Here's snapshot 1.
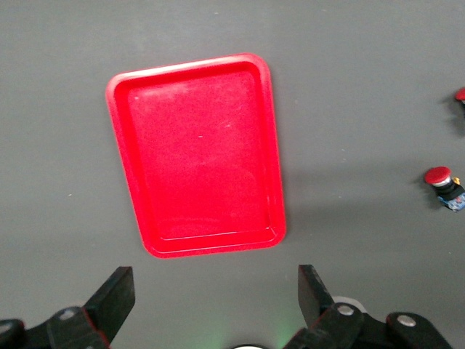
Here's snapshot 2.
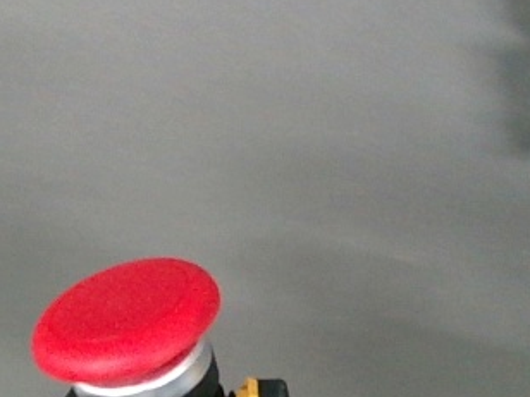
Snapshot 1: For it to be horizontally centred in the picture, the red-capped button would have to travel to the left.
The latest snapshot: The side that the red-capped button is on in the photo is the left.
